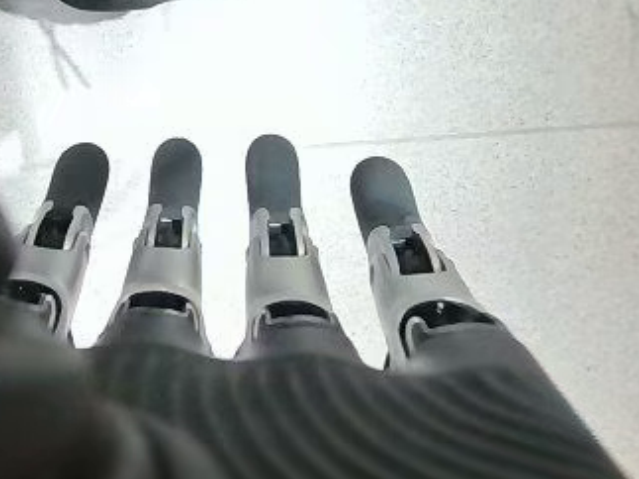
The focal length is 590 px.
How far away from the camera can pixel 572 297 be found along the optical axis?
25.45 inches

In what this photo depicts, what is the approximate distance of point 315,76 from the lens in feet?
1.699

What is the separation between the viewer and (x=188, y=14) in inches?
18.67

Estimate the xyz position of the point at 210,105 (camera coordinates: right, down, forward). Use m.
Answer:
(-0.093, -0.117, 0.503)

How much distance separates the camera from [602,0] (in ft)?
1.832

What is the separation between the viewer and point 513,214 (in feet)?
1.984

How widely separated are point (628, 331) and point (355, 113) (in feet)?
1.148

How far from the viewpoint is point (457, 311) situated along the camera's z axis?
9.7 cm

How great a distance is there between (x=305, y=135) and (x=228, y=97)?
0.255 feet

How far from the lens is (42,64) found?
0.453 meters

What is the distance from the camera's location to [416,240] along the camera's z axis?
11.2 cm

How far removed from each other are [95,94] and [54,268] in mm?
428

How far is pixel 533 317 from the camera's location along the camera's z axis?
0.644m

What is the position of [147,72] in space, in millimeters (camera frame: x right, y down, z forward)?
(-145, -144, 480)

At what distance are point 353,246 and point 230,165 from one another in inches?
5.48

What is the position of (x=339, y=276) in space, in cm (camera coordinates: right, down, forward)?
(1.6, 3.3, 58.2)

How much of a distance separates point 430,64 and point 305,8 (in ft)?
0.398
